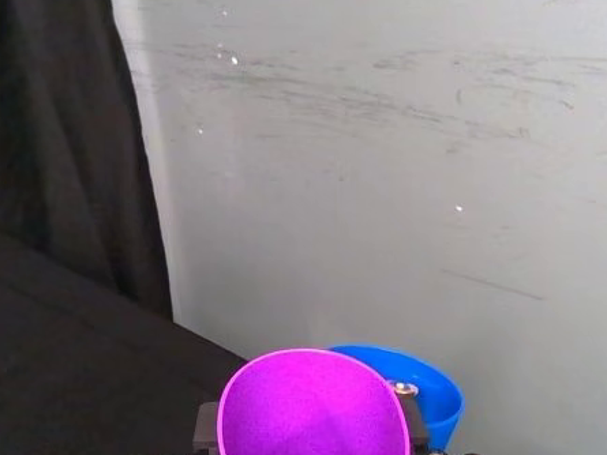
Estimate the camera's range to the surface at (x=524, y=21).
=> 19.8in
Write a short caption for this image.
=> Purple and blue containers by a scuffed grey surface
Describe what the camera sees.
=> A bright purple, rounded object with a pink rim sits at the bottom of the view, with a blue cup-like container partly hidden behind it. Most of the background is a scuffed grey surface with a few small white specks. Dark fabric covers the left side.
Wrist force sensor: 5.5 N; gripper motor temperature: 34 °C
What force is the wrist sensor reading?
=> 5.5 N
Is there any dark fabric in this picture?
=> Yes, there is dark fabric on the left side.
